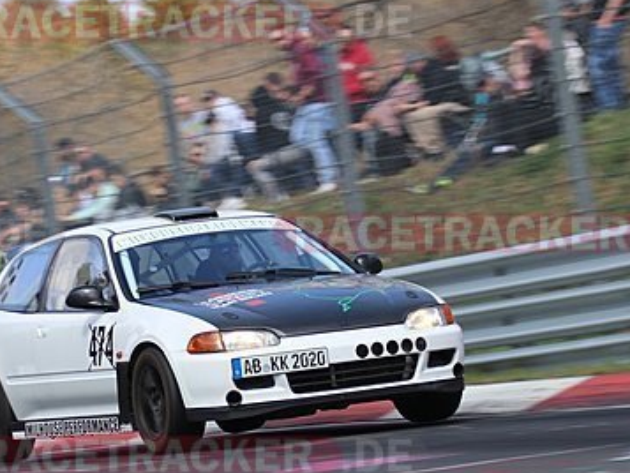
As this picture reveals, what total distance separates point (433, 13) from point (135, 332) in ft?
11.5

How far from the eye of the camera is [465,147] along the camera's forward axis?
44.2 ft

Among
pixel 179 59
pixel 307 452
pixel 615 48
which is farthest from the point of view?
pixel 179 59

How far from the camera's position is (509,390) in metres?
12.9

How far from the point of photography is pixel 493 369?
46.5ft

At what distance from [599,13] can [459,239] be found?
220cm

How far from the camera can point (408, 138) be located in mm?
13848

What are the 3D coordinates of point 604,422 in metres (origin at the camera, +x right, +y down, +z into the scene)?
(1.47, 0.95, 10.29)

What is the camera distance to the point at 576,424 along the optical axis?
10392 mm

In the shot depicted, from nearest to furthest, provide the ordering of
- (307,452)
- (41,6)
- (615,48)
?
(307,452) → (615,48) → (41,6)

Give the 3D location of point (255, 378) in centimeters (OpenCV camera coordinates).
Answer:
(-32, 77, 1082)

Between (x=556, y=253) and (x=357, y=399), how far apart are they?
9.70 ft

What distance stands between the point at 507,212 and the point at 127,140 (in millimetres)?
3520

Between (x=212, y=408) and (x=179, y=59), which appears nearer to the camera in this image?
(x=212, y=408)

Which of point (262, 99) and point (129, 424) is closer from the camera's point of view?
point (129, 424)

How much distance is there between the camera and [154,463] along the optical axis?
11.3 meters

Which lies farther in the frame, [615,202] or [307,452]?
[615,202]

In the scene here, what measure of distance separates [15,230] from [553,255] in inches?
217

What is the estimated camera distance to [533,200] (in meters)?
13.5

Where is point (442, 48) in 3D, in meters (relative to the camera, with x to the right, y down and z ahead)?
(0.85, -1.26, 13.55)

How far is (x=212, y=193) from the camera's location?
15289mm

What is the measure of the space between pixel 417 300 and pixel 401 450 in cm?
139

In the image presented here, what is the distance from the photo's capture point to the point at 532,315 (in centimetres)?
1373
